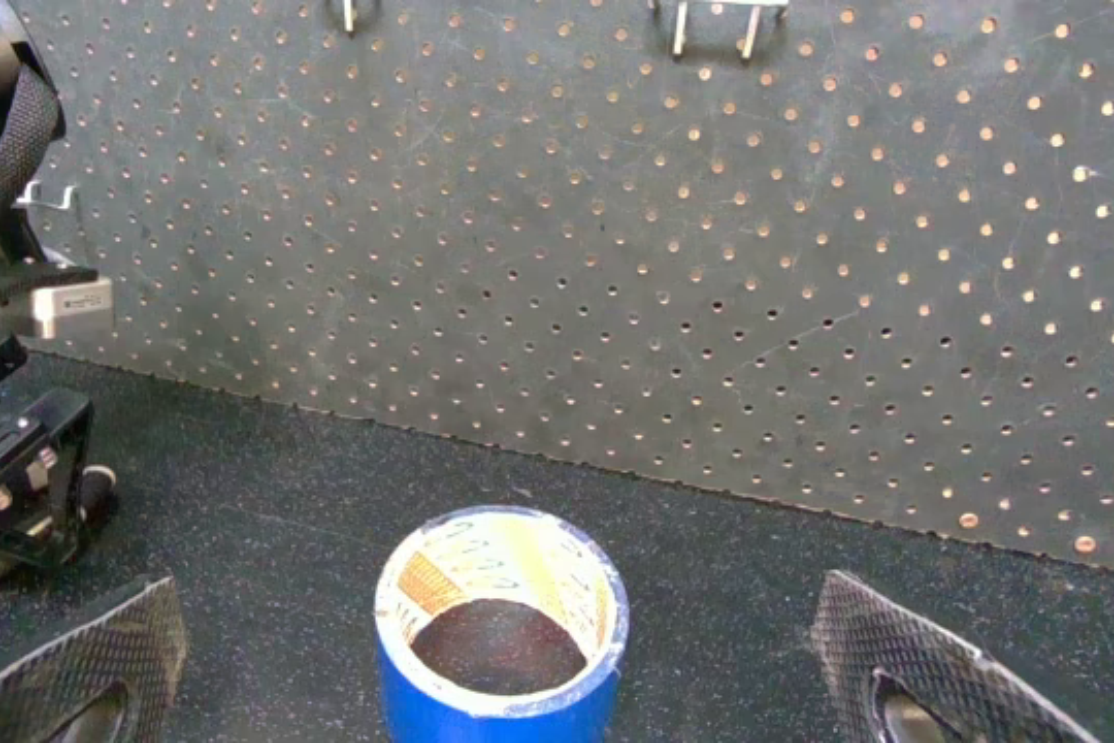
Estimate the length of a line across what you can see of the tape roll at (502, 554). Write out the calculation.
Physical span ≈ 8.6 cm
Edges: (376, 624), (628, 624)
Span in pixels = 628 - 376 = 252 px
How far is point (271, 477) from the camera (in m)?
0.36
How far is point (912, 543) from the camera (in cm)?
33.9
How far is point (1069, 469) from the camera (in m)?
0.31
